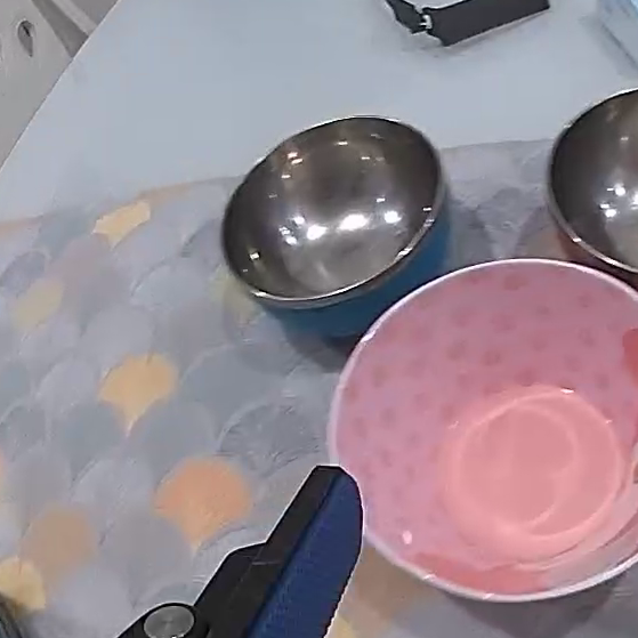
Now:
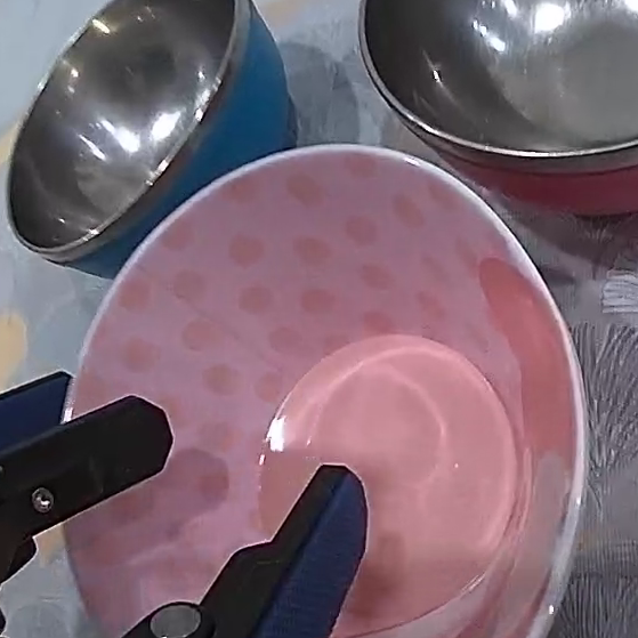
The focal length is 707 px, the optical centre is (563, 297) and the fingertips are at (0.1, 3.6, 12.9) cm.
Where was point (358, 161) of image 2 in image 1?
[558, 269]
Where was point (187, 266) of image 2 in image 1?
[425, 322]
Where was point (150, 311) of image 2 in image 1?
[393, 348]
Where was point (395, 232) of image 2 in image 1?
[569, 313]
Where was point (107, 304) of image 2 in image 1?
[368, 339]
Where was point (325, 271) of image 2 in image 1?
[510, 336]
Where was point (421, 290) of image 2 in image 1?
[570, 352]
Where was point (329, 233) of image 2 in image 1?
[522, 311]
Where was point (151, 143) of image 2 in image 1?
[334, 237]
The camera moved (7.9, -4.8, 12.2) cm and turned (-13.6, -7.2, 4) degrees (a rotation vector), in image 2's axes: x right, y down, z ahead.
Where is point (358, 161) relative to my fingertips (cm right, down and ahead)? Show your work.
Match in image 1: (558, 269)
Lens distortion: small
With the camera's turn undone = (558, 269) rotated by (13.6, 7.2, -4) degrees = (641, 92)
Disparity in x = 641 - 358 = 283 px
Pixels from centre = 641 - 563 = 78 px
Depth = (focal length * move right - pixels from centre * move ahead) / disparity = (707 * 7.9 - 78 * 12.2) / 283 = (5585.3 - 951.6) / 283 = 4633.7 / 283 = 16.4 cm
Right of the camera ~ -5.0 cm
Down from the camera ~ -3.3 cm
Offset = (right, down, depth) - fingertips = (-5.0, -3.3, 16.4) - (0.1, 3.6, 12.9) = (-5.1, -6.9, 3.5) cm
Between the fingers? no
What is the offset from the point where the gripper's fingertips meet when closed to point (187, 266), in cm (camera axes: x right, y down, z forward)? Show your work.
Match in image 1: (425, 322)
Lens distortion: too large to triangulate
Estimated depth ~ 17.0 cm
Right of the camera ~ -10.1 cm
Down from the camera ~ -0.8 cm
Offset = (right, down, depth) - fingertips = (-10.1, -0.8, 17.0) - (0.1, 3.6, 12.9) = (-10.2, -4.4, 4.1) cm
Between the fingers? no
